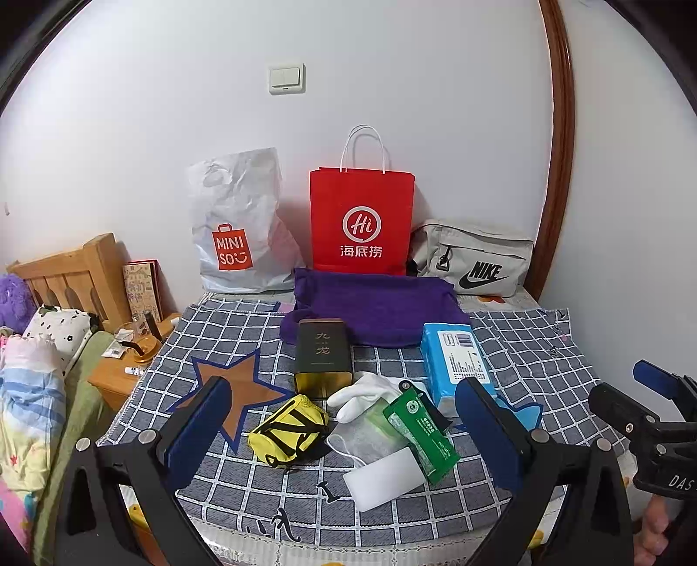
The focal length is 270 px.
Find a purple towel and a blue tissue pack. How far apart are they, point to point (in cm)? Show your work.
Purple towel: pixel (386, 311), depth ≈ 56.2 cm
Blue tissue pack: pixel (451, 350), depth ≈ 38.4 cm
Gap across the image ≈ 9.4 cm
Depth gap = 56.2 - 38.4 = 17.8 cm
Distance = sqrt(gap across the image^2 + depth gap^2) = sqrt(9.4^2 + 17.8^2) = 20.1 cm
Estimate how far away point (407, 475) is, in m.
0.245
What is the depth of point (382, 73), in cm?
47.9
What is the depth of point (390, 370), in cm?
42.7
